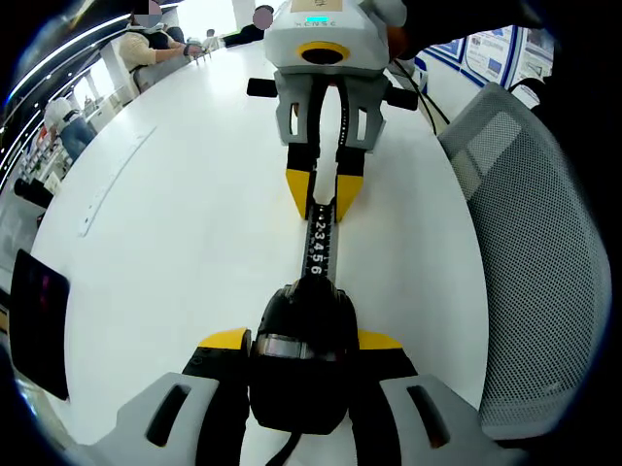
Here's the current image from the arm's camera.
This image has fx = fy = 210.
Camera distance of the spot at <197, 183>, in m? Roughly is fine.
0.23 m.
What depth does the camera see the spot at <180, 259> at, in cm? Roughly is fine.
It's roughly 18 cm from the lens.
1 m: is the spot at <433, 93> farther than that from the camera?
Yes.
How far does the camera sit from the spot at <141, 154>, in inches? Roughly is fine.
Looks like 11 in.
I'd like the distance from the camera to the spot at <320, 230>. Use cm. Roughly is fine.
About 19 cm from the camera.
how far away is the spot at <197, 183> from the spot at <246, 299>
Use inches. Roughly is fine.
That's roughly 6 in.
